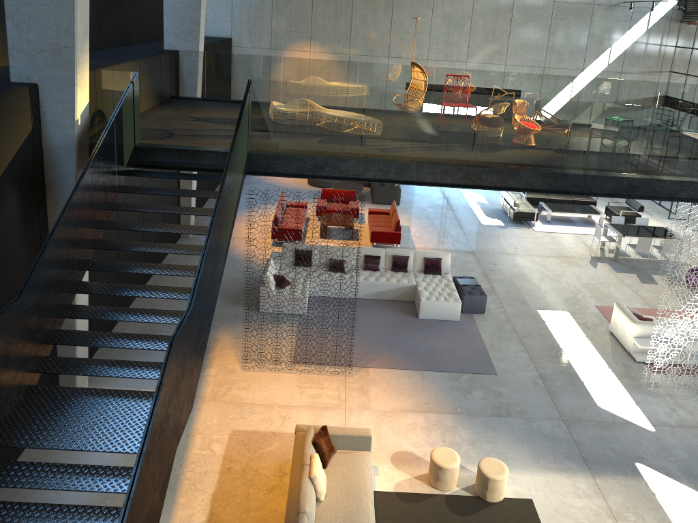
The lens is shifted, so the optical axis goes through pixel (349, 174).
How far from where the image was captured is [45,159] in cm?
816

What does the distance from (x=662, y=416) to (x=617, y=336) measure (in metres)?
2.41

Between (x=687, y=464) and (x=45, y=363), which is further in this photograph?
(x=687, y=464)

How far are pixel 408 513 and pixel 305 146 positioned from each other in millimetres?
10316

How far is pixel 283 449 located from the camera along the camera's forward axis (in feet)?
27.8

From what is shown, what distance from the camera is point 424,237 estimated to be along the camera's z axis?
16991 millimetres

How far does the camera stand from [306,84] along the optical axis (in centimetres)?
2819

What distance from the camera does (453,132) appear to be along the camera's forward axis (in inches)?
540

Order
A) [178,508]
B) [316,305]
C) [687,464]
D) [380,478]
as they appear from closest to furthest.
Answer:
[178,508], [380,478], [687,464], [316,305]

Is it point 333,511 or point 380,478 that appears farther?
point 380,478

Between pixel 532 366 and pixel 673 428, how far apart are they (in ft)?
7.79

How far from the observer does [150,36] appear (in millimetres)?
16403

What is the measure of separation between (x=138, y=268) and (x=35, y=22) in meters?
3.43

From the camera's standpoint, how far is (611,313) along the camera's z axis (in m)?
13.2

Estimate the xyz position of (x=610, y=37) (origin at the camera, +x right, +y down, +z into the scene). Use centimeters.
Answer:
(927, -487, 2121)

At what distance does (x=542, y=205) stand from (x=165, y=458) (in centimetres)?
1617

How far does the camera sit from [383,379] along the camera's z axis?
10.2 meters

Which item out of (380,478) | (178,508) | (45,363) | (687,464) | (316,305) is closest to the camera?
(45,363)

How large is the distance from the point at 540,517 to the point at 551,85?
20.5 m

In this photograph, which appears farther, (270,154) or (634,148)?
(634,148)

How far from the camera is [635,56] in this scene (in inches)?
842

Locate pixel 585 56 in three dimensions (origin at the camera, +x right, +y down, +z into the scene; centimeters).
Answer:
(847, -422, 2139)

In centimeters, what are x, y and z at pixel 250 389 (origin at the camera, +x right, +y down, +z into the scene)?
(-161, 351, 976)
